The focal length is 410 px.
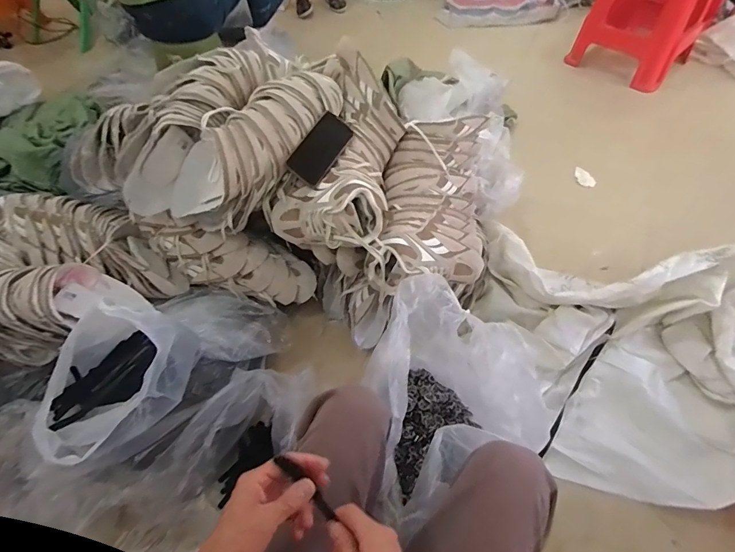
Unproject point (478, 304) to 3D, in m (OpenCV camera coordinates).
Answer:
(0.290, 0.076, 1.077)

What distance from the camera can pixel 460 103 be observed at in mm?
1435

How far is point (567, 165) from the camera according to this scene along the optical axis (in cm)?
147.1

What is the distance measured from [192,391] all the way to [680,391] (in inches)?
42.00

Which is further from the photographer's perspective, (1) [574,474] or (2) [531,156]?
(2) [531,156]

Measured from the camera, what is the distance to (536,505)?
475mm

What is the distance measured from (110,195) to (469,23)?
193.3cm

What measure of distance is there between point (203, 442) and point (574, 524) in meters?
0.779

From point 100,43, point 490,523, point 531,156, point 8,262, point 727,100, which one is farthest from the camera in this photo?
point 100,43

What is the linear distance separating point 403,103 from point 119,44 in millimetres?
1645

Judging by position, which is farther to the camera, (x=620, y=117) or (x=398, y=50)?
(x=398, y=50)

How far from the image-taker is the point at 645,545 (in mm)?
827

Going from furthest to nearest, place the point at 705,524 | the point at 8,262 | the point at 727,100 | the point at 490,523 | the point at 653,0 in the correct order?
1. the point at 653,0
2. the point at 727,100
3. the point at 8,262
4. the point at 705,524
5. the point at 490,523

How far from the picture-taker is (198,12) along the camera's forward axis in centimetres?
163.5

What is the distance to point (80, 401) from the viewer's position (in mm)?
779

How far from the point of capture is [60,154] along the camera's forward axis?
1572 mm

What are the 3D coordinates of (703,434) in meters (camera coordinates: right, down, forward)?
(0.703, 0.332, 0.862)

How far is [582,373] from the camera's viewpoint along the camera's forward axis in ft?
3.195

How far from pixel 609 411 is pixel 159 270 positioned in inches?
42.98

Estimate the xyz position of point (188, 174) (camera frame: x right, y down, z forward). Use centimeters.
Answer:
(-39.3, -22.2, 90.5)

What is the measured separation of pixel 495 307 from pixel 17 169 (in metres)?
1.705

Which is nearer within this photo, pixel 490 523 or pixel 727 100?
pixel 490 523

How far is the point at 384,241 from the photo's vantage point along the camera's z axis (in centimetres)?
80.6
